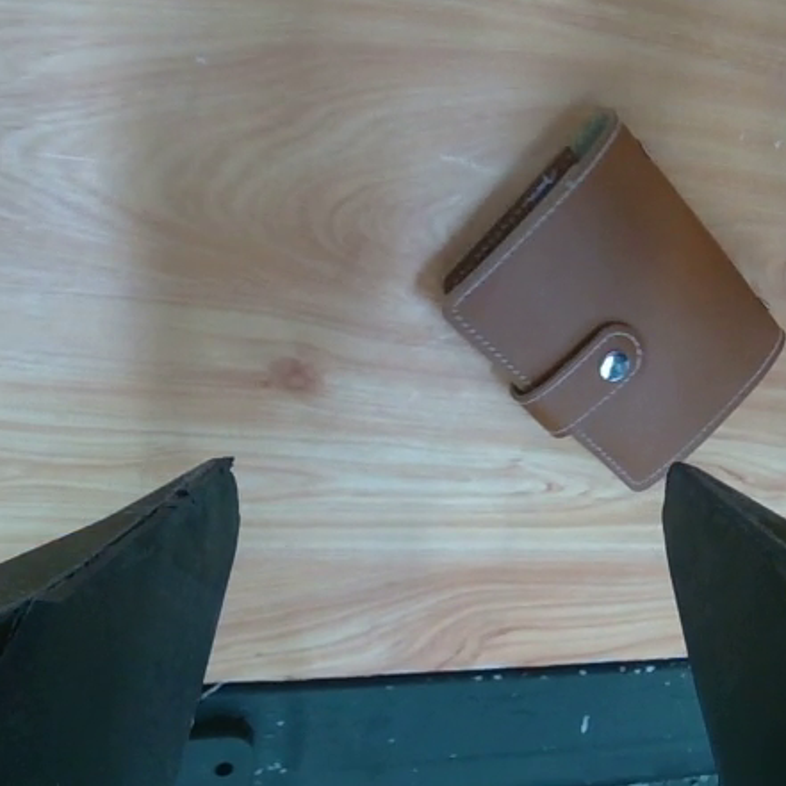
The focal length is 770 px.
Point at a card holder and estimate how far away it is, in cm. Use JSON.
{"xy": [601, 300], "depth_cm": 23.3}
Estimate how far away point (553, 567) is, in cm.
29.1
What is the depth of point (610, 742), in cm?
33.1
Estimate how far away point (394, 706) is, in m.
0.291
